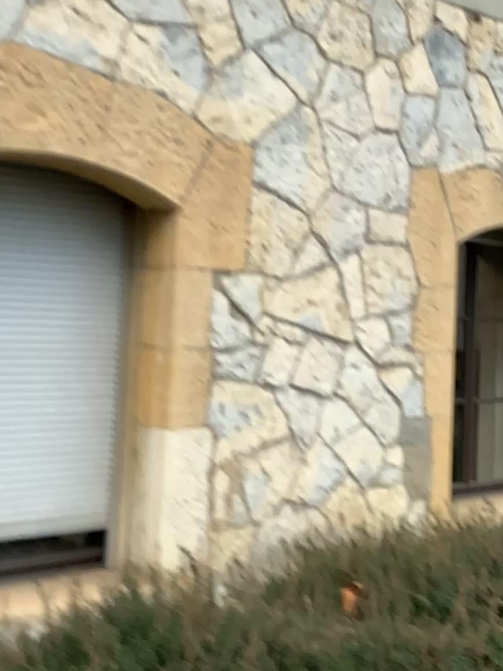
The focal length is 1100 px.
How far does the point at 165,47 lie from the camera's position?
4695 millimetres

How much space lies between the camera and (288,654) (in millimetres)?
3086

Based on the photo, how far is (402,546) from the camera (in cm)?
418

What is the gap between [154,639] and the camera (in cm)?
320

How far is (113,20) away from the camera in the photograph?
14.8 feet

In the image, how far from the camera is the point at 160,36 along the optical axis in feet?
15.3

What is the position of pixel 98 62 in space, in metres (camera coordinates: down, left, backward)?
(-1.12, 0.63, -4.46)

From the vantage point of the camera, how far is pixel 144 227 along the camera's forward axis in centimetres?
493

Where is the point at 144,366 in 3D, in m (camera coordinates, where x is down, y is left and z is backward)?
(0.13, 0.47, -4.93)

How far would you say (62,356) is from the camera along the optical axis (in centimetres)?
489

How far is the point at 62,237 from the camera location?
191 inches
